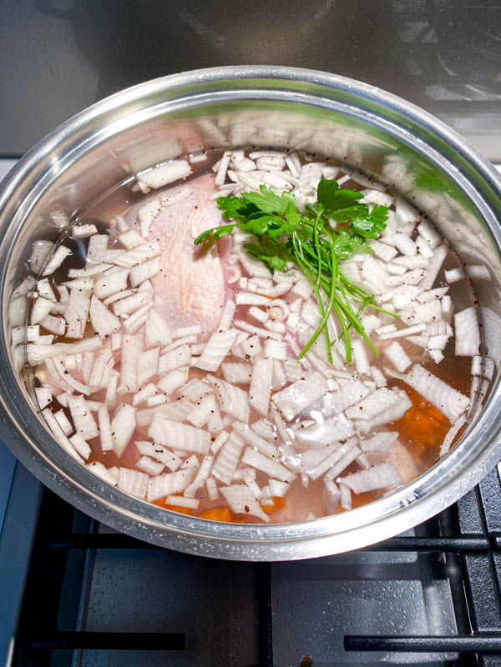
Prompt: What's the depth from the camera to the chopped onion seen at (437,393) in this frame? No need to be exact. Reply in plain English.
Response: Looks like 36 cm.

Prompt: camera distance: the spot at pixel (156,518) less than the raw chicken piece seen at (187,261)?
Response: yes

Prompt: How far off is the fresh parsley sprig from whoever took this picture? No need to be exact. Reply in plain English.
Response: It's about 37 cm away.

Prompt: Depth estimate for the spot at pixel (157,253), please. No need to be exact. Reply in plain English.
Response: Somewhere near 39 cm.

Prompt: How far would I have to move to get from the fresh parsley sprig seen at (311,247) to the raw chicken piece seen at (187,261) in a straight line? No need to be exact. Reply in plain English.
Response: Estimated: 7 cm.

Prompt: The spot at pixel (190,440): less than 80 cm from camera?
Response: yes

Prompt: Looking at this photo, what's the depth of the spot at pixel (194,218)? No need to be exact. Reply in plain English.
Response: 40 cm, roughly.

